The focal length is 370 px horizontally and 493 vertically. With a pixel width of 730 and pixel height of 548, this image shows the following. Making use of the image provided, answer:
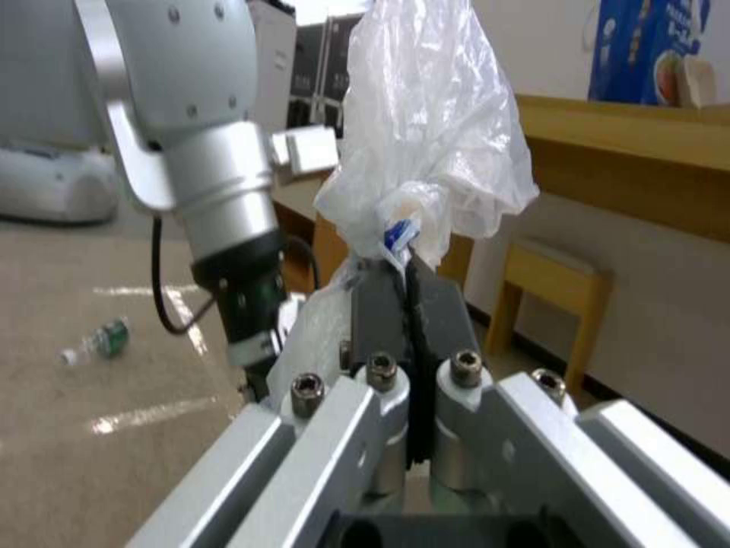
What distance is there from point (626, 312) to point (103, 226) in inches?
93.45

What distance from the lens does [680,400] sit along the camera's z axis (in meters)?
1.296

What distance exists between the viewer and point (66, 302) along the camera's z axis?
1158 millimetres

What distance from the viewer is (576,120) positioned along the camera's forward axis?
3.593ft

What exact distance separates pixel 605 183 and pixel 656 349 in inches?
19.48

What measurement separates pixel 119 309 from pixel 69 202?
82.9 cm

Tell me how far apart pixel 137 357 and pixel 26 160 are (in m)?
1.203

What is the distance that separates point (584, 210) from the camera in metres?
1.524

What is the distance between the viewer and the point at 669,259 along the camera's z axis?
1326 mm

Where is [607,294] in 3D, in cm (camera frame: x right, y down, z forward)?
(93.8, 6.1, 143.2)

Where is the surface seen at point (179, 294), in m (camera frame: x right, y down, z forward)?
(-0.672, 0.056, 1.325)

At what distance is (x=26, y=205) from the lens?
1619mm

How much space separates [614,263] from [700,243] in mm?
259

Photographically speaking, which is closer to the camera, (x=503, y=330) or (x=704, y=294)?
(x=704, y=294)

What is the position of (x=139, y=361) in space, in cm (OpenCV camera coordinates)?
(-61.3, 17.6, 99.1)

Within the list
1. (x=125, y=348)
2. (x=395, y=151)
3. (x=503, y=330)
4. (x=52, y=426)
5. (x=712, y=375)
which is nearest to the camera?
(x=395, y=151)

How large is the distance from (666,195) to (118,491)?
1.669 meters

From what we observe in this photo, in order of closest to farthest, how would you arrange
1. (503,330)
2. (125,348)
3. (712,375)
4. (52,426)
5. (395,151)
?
(395,151), (52,426), (125,348), (712,375), (503,330)

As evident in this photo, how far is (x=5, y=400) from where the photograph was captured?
78.0 cm

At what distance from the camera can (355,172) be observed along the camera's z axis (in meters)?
0.143

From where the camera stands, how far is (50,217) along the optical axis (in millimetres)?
1670

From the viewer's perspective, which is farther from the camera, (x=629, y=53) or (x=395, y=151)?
(x=629, y=53)

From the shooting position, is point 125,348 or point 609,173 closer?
point 125,348
